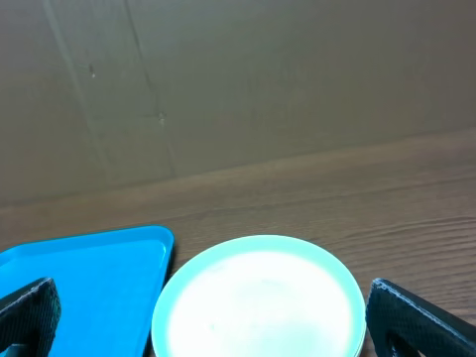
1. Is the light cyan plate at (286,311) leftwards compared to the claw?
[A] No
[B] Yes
A
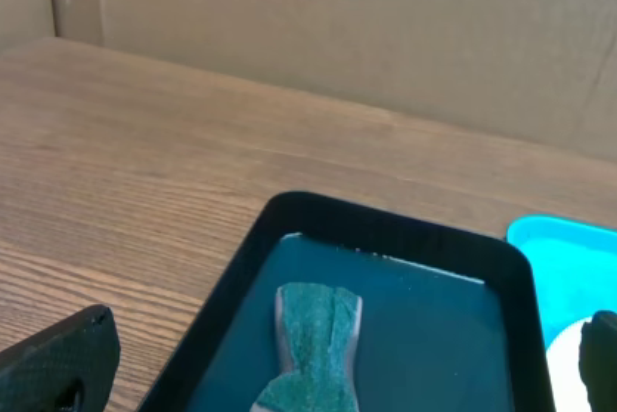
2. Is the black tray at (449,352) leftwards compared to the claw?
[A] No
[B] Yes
A
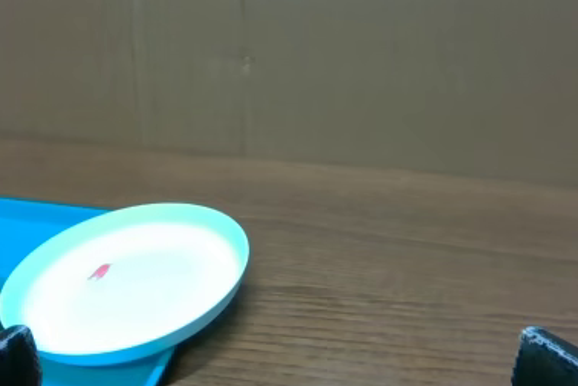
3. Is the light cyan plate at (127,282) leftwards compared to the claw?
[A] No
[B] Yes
B
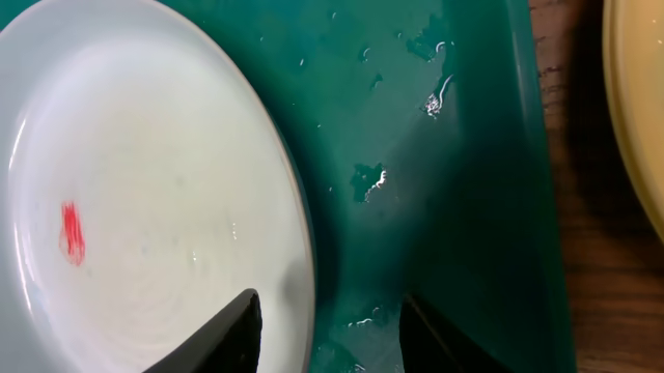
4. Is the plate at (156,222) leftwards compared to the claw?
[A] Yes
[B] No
A
